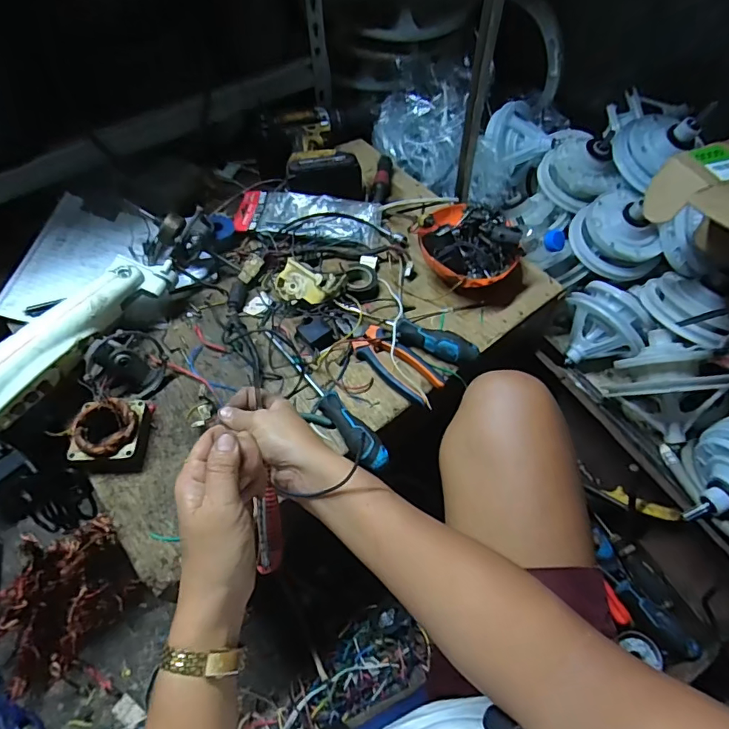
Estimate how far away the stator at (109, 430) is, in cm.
57.4
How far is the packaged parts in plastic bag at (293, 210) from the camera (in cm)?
76.2
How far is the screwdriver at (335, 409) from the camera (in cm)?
59.8
